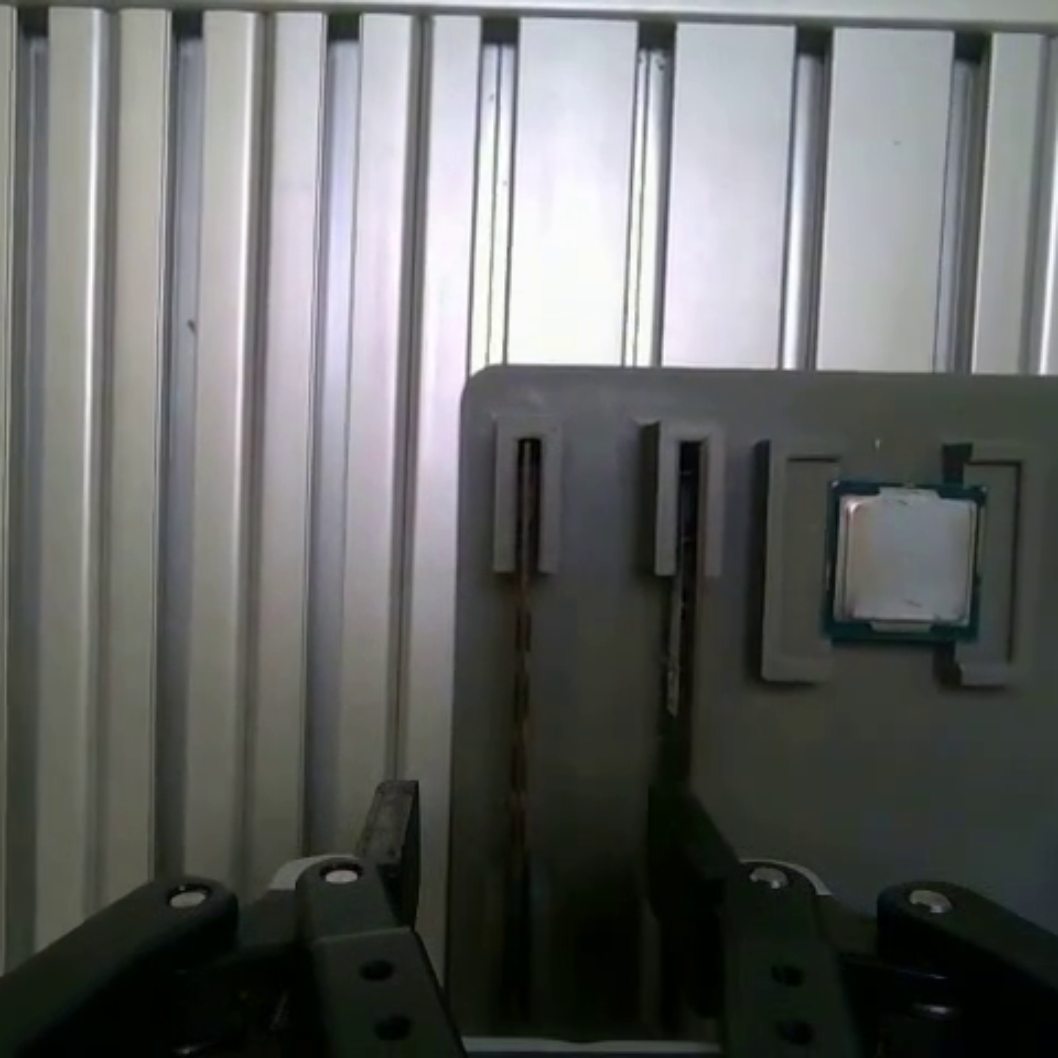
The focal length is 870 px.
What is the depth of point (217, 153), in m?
0.22
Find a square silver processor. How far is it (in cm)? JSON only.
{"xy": [904, 556], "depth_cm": 20.2}
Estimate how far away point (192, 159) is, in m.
0.22
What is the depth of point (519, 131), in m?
0.22
